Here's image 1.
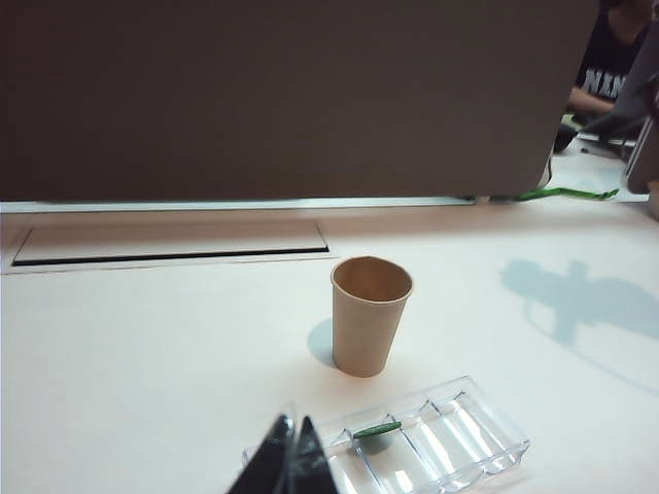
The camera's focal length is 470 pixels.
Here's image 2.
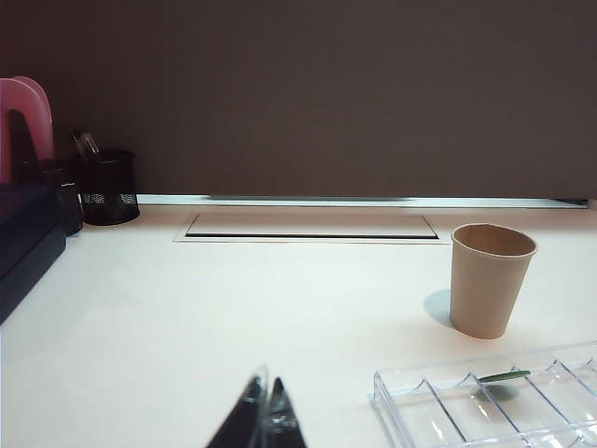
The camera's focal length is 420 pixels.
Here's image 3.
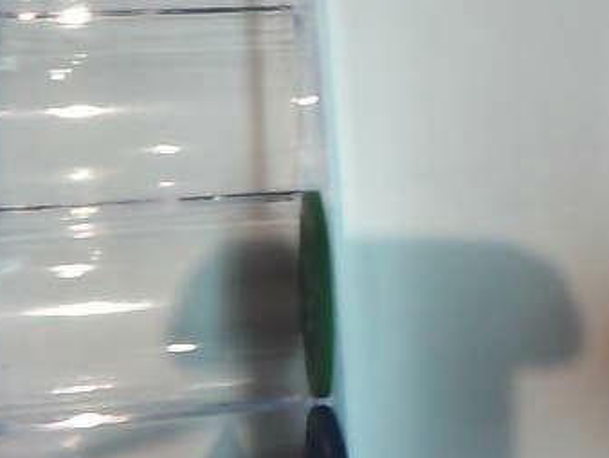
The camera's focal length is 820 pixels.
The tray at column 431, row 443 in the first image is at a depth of 37.1 cm.
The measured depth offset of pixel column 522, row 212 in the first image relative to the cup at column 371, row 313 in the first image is 43.7 cm.
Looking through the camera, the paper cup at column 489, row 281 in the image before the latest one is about 37.0 cm away.
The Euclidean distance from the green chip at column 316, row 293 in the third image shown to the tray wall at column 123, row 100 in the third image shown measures 6.5 cm.
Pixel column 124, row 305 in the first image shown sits 48.4 cm from the camera.
